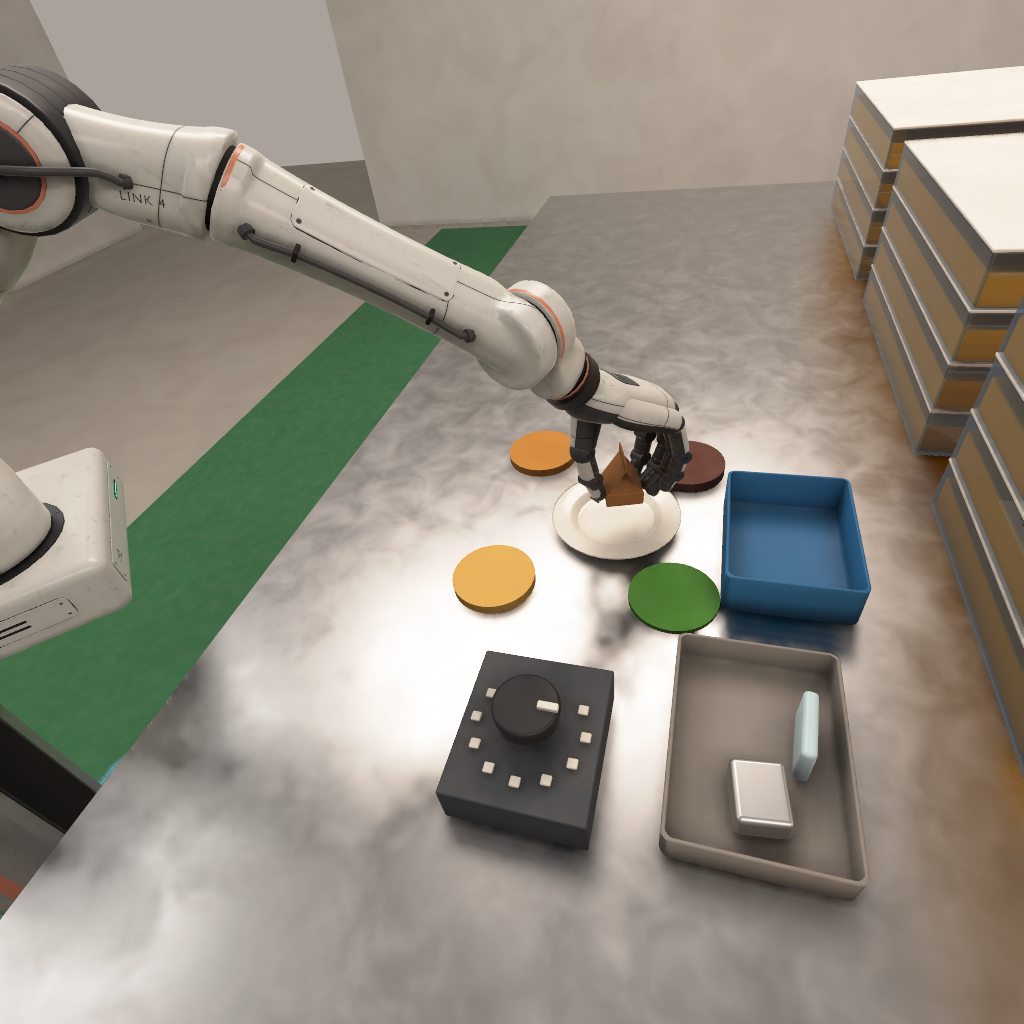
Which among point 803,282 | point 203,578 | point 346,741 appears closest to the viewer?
point 346,741

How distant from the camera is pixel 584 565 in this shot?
0.81 meters

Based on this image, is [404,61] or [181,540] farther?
[404,61]

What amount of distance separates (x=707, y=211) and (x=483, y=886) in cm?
190.4

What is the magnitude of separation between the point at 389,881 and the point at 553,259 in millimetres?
1557

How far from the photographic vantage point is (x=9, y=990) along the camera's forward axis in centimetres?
51.8

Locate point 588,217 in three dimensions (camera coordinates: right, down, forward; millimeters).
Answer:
(244, -941, 1931)

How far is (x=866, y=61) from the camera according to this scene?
11.753 ft

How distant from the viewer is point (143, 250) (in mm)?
5400

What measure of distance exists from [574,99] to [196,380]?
3.10 meters

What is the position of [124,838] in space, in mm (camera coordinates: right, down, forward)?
(-388, 327, 605)

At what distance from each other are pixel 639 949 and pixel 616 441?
0.71 meters

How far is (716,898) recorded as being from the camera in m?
0.51

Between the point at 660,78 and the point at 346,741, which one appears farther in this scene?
the point at 660,78

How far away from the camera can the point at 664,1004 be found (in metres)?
0.46

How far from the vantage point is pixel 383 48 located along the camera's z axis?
4.20 meters

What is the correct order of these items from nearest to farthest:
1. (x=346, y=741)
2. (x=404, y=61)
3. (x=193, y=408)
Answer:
(x=346, y=741) < (x=193, y=408) < (x=404, y=61)

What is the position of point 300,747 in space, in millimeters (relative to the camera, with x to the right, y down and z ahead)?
(-230, 256, 657)

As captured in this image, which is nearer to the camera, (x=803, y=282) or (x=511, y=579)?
(x=511, y=579)

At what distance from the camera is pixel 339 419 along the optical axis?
2772 millimetres

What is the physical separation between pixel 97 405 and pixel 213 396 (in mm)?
657

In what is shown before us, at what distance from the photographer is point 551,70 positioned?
4.03 m

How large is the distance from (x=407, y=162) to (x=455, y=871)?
516.5 centimetres
